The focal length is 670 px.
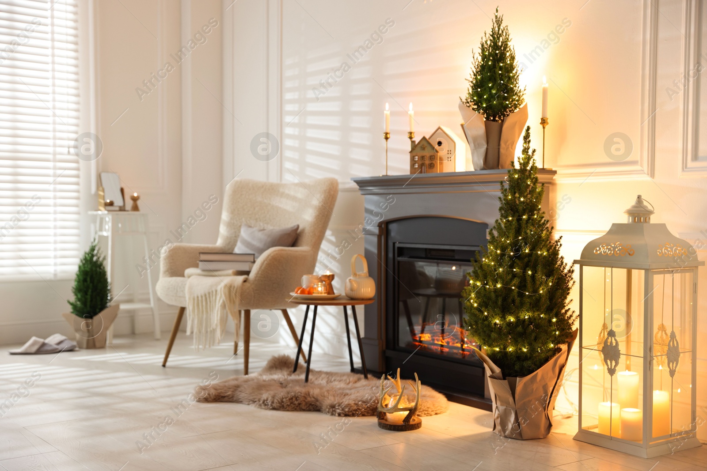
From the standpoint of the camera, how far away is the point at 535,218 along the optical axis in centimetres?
256

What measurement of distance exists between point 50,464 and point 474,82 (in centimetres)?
230

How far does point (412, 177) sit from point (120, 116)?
2.70m

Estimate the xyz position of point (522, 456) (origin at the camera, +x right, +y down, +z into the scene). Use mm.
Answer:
(588, 770, 2326)

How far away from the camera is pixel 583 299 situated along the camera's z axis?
260 centimetres

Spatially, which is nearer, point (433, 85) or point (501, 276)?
point (501, 276)

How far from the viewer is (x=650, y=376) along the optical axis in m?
2.33

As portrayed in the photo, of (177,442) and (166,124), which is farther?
(166,124)

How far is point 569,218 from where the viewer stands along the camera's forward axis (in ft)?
9.55

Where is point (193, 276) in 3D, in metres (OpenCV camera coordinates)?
(-0.89, 0.23, 3.71)

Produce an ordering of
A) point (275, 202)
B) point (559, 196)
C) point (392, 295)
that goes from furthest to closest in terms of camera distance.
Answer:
point (275, 202)
point (392, 295)
point (559, 196)

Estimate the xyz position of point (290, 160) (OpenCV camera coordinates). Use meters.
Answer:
(-0.44, -0.53, 4.64)

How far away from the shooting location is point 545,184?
2926 mm

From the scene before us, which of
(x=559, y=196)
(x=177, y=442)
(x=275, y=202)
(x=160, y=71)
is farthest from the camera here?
(x=160, y=71)

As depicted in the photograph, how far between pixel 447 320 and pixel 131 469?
165cm

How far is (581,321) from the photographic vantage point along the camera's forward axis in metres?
2.56

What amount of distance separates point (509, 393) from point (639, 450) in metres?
0.48

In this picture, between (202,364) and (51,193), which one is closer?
(202,364)

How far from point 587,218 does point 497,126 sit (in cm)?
57

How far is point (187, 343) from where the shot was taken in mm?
4629

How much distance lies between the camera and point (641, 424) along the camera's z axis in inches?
92.5

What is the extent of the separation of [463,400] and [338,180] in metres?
1.70

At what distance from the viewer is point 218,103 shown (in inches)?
209
